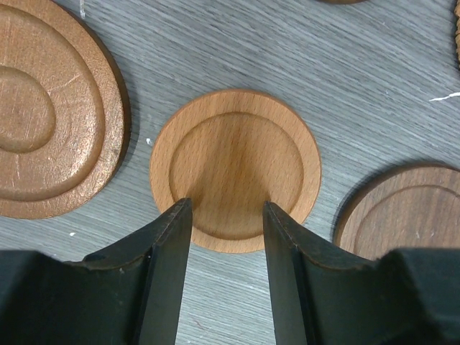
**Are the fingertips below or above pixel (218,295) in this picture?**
above

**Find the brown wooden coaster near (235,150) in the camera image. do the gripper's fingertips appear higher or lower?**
lower

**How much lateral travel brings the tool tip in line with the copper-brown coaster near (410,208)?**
10.2cm to the right

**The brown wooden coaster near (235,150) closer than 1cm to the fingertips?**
no

